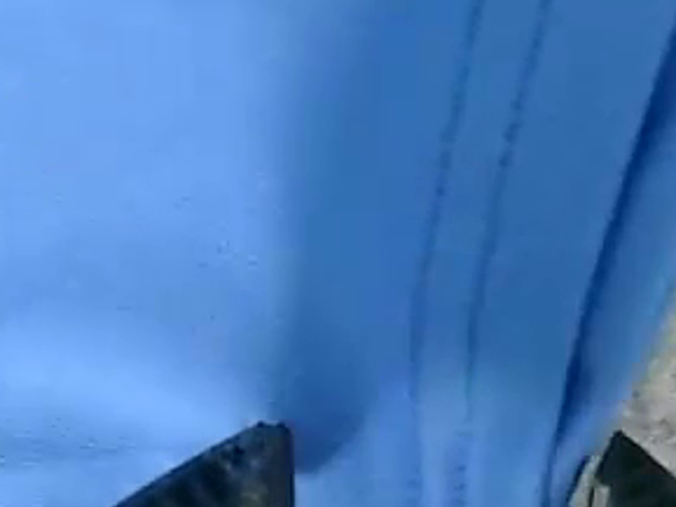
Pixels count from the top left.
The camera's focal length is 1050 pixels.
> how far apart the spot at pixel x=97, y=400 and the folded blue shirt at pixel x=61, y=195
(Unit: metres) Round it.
0.03 m
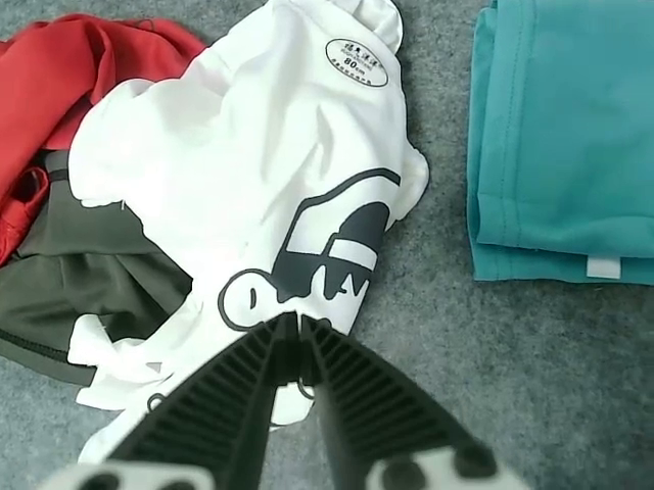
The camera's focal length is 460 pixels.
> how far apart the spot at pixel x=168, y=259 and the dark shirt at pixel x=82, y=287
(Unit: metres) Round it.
0.05 m
